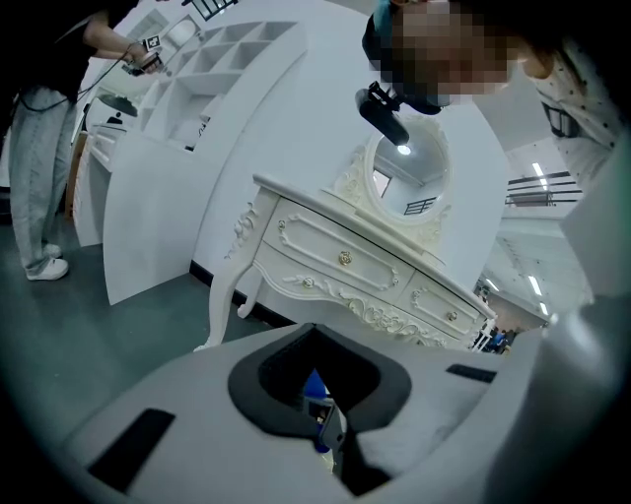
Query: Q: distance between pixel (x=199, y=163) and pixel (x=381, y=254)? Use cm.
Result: Roughly 90.6 cm.
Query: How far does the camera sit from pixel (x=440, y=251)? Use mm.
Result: It's about 714 mm away.
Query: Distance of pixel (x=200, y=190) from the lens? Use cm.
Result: Estimated at 68.3 cm.
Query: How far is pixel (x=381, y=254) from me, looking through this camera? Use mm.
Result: That's 345 mm.
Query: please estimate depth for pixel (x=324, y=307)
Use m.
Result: 0.853 m or so.
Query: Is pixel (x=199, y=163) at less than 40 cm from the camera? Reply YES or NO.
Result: NO
